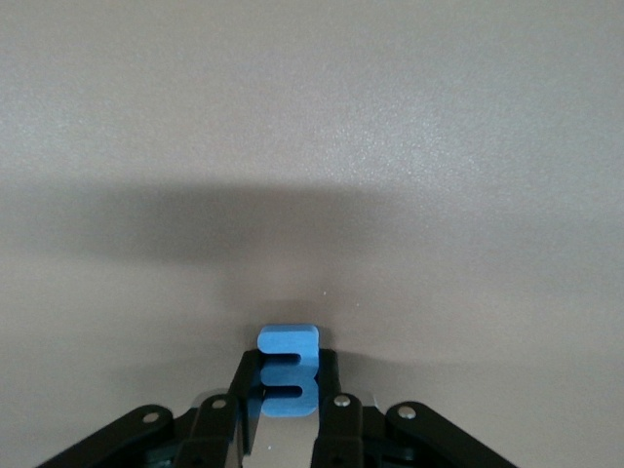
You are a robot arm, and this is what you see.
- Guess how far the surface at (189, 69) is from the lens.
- 0.140 metres.
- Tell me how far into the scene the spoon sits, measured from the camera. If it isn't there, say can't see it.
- can't see it
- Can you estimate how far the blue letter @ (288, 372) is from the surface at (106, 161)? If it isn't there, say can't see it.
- It's about 0.107 metres.
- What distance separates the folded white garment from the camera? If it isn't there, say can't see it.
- can't see it
